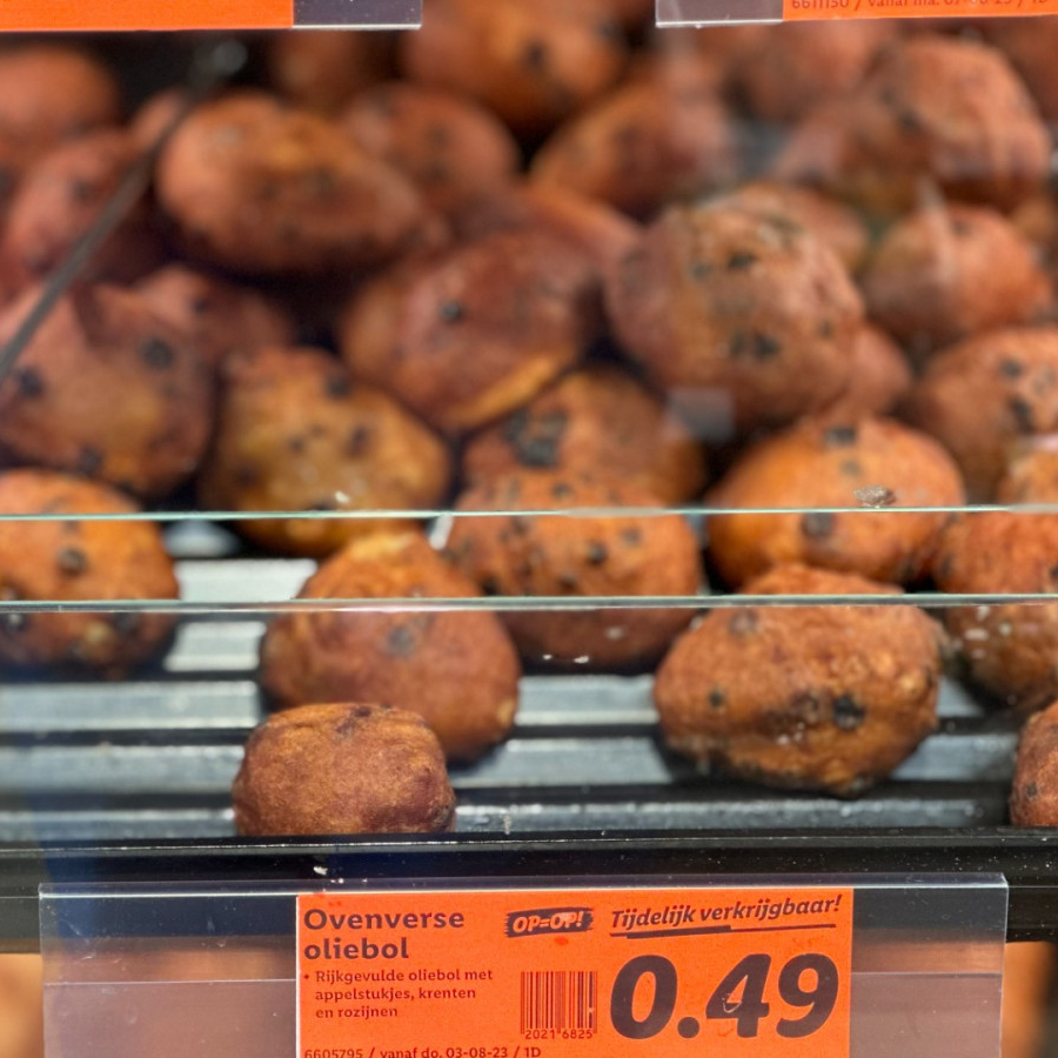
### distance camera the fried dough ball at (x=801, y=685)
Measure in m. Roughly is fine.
around 0.69 m

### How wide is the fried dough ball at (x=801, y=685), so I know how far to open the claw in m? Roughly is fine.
around 0.08 m

